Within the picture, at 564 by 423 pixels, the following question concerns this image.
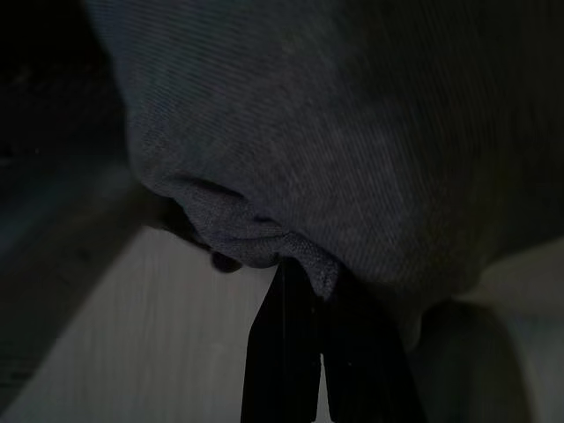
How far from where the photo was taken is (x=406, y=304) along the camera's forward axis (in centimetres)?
7.4

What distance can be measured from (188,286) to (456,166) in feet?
2.21

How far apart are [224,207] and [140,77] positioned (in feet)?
0.11

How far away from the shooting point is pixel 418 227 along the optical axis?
0.06 m

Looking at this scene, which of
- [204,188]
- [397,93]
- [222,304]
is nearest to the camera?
[397,93]

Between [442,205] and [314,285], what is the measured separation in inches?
1.18

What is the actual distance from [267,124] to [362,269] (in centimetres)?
3.4

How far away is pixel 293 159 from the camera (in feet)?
0.21

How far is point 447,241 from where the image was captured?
67 mm

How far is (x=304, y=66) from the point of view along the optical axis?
0.06 meters

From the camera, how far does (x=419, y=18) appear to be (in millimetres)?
56

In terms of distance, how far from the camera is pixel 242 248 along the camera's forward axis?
0.325 feet

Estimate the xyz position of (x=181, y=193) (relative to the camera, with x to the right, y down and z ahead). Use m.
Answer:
(-0.027, -0.004, 0.097)

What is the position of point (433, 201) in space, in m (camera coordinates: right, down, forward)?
(0.026, -0.001, 0.061)

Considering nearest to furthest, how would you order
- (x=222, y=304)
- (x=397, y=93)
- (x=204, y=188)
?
(x=397, y=93), (x=204, y=188), (x=222, y=304)

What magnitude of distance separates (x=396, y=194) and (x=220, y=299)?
63.2 centimetres

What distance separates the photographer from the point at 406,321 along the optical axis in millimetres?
77

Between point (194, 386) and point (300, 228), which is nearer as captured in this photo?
point (300, 228)

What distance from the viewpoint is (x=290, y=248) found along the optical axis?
8.1cm

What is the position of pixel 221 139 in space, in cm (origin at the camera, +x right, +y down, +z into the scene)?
(-1.2, -1.3, 7.0)

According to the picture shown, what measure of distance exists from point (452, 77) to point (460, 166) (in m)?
0.01

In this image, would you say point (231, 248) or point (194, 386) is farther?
point (194, 386)

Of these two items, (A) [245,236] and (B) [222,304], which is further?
(B) [222,304]
